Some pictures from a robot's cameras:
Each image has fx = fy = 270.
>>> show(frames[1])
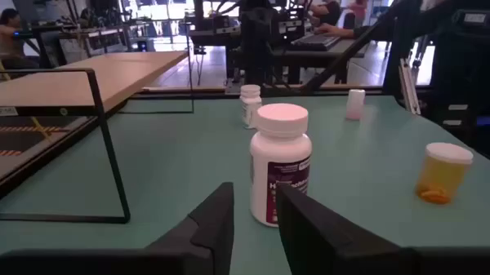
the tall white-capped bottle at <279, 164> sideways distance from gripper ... Right 3.8 centimeters
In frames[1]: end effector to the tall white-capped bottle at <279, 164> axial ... 14.8 centimeters
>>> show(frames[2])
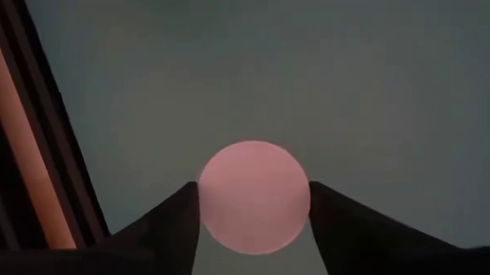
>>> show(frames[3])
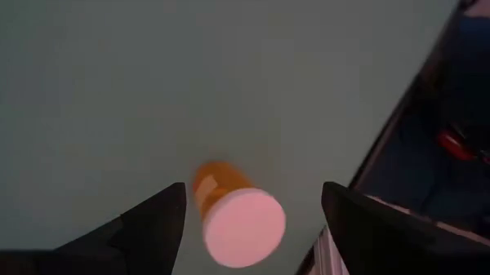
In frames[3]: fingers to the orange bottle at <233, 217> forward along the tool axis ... 2.7 centimeters
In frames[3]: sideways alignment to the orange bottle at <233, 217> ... Left 0.9 centimeters
